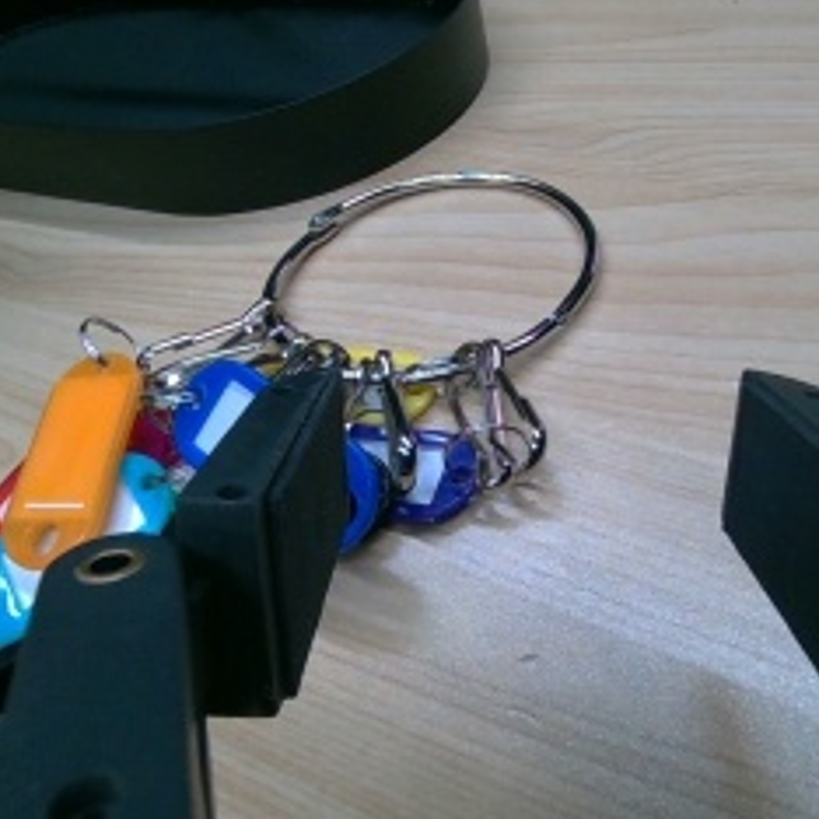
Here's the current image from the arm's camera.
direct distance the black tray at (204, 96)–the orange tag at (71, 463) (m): 0.200
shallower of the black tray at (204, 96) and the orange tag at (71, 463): orange tag
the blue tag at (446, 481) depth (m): 0.148
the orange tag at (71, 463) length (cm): 4.6
